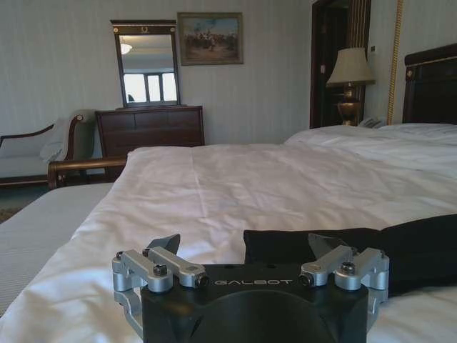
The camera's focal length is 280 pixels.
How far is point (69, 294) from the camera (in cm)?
39.8
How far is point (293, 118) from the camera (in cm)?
397.1
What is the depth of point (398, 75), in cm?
235.9
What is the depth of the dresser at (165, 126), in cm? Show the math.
Physical size ≈ 112.4 cm
Endpoints: (100, 134), (202, 123)
Size in the image = √((202 − 100)² + (134 − 123)²) = 103 px
Distance from the camera = focal length × physical size ÷ size in the image = 280 × 112.4 ÷ 103 = 305.6 cm
